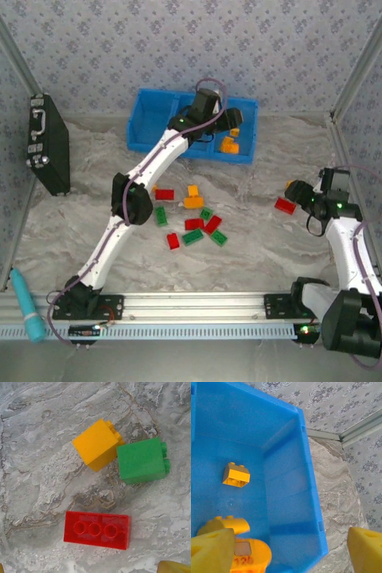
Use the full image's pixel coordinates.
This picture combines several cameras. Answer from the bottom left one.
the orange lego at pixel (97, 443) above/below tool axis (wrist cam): up 3 cm
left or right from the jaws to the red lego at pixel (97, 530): right
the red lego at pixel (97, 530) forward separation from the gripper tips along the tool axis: 10 cm
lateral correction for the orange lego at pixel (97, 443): right 2 cm
